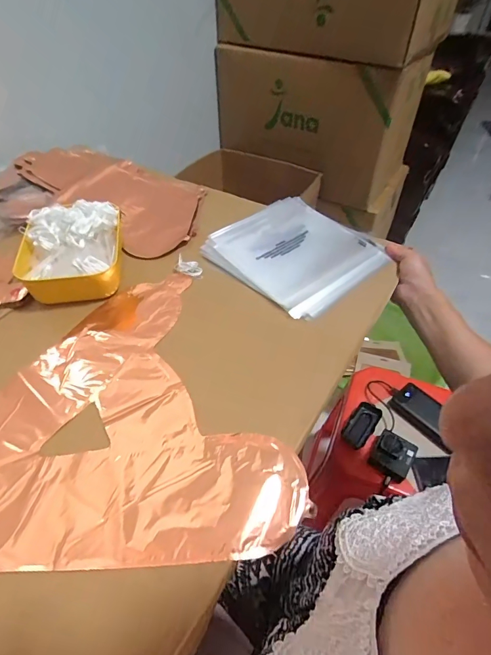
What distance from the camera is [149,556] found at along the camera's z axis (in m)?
0.328

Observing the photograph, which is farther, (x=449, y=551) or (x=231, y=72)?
(x=231, y=72)

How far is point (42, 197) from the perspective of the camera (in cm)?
69.2

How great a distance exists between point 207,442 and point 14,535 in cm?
19.2

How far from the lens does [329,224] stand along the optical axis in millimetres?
648

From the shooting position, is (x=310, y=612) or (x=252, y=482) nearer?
(x=310, y=612)

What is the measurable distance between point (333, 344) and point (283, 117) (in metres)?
1.031

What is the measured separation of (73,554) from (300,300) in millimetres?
398

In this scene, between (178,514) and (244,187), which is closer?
(178,514)

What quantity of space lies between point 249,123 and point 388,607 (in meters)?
1.469

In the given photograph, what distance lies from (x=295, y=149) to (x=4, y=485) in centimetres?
139.8

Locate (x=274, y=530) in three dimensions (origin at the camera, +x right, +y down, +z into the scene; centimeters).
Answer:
(2.7, 19.1, 34.6)

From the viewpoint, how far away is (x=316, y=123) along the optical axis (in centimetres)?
126.9

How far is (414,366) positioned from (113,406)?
128.1 cm

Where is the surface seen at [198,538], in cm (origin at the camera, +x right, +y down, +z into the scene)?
(-4.3, 19.4, 33.7)

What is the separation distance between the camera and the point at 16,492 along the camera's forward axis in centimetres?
36.6

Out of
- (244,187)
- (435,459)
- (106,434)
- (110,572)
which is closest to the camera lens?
(110,572)

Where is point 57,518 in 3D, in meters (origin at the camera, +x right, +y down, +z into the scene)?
(-0.177, 0.180, 0.346)

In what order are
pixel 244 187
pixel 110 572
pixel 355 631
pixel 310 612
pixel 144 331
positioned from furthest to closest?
1. pixel 244 187
2. pixel 144 331
3. pixel 110 572
4. pixel 310 612
5. pixel 355 631

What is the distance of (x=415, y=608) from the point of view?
20.2 centimetres

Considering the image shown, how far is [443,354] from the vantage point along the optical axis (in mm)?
504

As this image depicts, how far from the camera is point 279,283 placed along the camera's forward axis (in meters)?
0.561

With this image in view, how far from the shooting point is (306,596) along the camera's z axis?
0.295 metres
